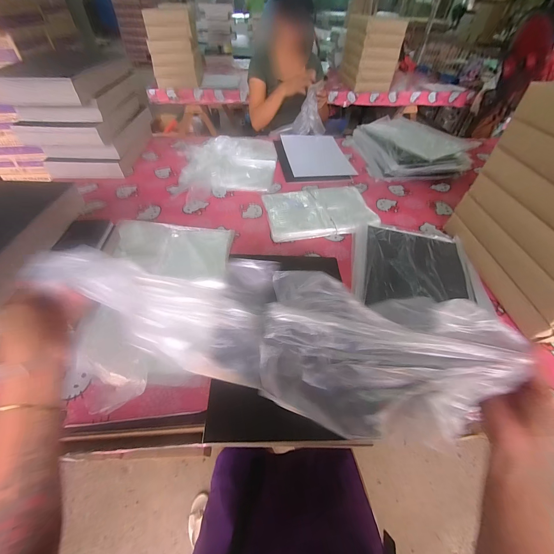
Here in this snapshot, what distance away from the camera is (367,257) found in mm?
681

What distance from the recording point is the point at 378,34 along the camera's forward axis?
173.2 centimetres

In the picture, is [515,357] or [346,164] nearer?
[515,357]

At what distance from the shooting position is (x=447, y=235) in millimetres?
757

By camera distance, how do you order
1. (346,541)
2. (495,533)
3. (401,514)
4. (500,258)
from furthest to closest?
(401,514)
(500,258)
(346,541)
(495,533)

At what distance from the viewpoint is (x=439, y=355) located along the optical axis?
0.999 feet

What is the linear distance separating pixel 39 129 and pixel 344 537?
131.4cm

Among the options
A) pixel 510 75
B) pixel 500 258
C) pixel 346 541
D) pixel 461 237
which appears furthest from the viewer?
pixel 510 75

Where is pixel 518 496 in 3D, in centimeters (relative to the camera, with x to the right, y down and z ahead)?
(26.2, 23.8, 28.6)

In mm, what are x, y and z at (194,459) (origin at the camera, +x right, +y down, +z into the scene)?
(-357, 786, 1136)

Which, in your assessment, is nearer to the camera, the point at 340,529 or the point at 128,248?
the point at 340,529

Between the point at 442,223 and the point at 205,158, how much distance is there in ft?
2.846

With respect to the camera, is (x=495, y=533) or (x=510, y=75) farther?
(x=510, y=75)

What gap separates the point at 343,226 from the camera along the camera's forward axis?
2.546ft

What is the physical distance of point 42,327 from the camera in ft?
0.992

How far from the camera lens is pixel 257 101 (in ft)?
4.271

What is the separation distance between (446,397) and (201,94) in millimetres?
2327

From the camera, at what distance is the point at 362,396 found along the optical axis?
0.321 meters

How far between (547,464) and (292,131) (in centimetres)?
135.2

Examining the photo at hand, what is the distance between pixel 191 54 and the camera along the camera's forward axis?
179.0 cm

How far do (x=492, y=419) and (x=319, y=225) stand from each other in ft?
1.890

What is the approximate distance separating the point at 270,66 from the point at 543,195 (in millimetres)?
1249

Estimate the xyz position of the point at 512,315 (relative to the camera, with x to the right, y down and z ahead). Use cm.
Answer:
(52.9, 8.6, 59.3)
